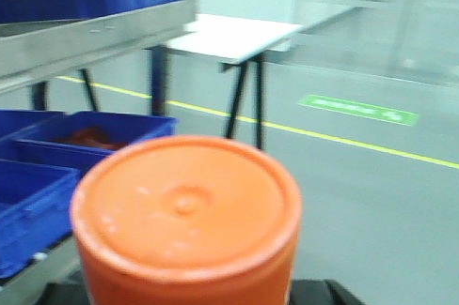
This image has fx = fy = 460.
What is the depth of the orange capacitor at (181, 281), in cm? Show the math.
True span ≈ 3.9 cm
Endpoints: (86, 281), (290, 281)
Apparent span = 290 − 86 = 204 px
Depth = focal length × true span / apparent span = 460 × 3.9 / 204 = 8.8 cm
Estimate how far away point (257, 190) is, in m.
0.092
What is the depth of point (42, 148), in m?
1.541
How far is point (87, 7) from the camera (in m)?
1.219
